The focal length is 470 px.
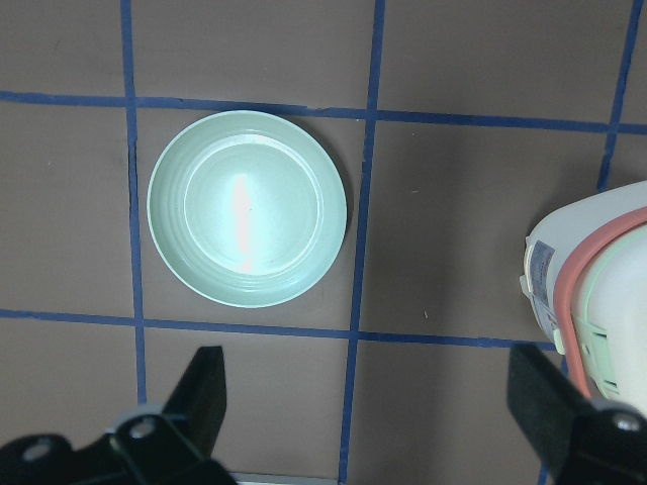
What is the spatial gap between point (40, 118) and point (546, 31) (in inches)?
20.27

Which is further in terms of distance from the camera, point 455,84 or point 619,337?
point 455,84

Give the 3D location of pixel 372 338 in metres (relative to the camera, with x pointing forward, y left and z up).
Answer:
(0.512, -0.049, -0.107)

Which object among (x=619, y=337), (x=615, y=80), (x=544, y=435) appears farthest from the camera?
(x=615, y=80)

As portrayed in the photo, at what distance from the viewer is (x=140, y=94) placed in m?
0.473

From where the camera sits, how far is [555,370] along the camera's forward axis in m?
0.123

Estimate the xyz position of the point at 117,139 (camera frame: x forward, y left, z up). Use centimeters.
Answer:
(48.1, 21.6, 10.5)

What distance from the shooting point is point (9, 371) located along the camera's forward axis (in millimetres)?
528

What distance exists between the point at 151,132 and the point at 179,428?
43.0 cm

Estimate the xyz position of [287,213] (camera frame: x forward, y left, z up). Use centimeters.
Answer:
(48.9, 4.2, 2.9)

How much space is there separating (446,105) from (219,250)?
27.6cm

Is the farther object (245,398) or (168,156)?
(245,398)

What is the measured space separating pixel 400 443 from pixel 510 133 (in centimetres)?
35.8

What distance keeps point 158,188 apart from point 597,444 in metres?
0.456

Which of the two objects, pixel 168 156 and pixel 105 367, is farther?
pixel 105 367

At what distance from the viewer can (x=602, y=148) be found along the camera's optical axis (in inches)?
18.62

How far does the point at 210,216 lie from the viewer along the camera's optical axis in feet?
1.608

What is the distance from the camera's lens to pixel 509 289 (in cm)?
49.9

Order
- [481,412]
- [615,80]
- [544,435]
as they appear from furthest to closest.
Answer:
[481,412]
[615,80]
[544,435]

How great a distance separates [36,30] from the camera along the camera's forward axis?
1.523 ft

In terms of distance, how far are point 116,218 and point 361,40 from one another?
31.2 cm

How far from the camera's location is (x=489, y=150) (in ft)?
1.559

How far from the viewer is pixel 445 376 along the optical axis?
20.39 inches
